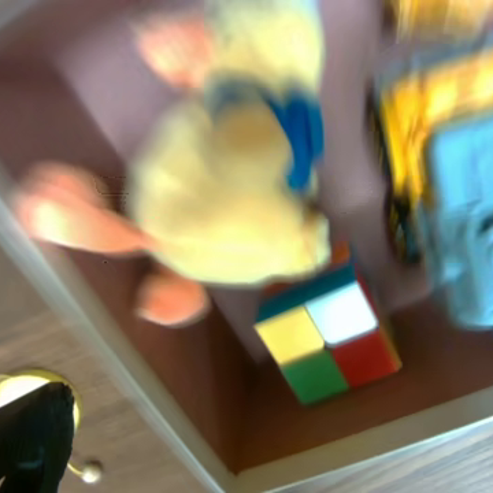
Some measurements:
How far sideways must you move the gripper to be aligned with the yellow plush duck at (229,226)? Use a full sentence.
The sideways correction needed to align the end effector with the yellow plush duck at (229,226) is 2.2 centimetres to the left.

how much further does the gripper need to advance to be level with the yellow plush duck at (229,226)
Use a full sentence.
To be level with the yellow plush duck at (229,226), the gripper must still advance 7.5 centimetres.

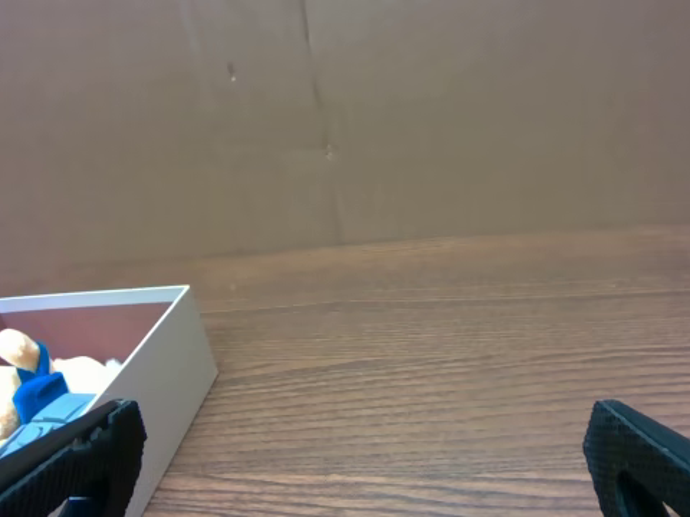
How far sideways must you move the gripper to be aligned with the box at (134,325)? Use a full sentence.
The sideways correction needed to align the end effector with the box at (134,325) is 19.6 centimetres to the left.

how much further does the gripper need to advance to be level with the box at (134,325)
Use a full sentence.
To be level with the box at (134,325), the gripper must still advance 26.9 centimetres.

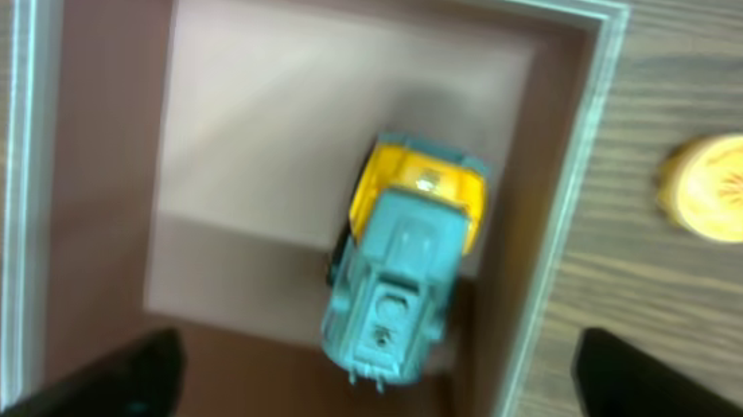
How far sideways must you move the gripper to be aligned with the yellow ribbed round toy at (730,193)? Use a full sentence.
The sideways correction needed to align the end effector with the yellow ribbed round toy at (730,193) is 17.0 centimetres to the right.

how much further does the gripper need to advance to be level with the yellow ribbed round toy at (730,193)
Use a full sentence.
To be level with the yellow ribbed round toy at (730,193), the gripper must still advance 11.6 centimetres.

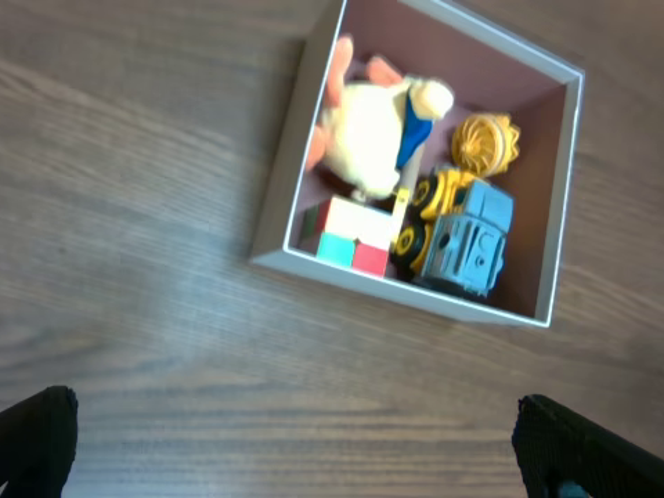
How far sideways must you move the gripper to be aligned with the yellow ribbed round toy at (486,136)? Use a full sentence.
The sideways correction needed to align the end effector with the yellow ribbed round toy at (486,136) is 14.8 centimetres to the right.

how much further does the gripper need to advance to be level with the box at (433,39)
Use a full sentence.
To be level with the box at (433,39), the gripper must still advance 28.7 centimetres.

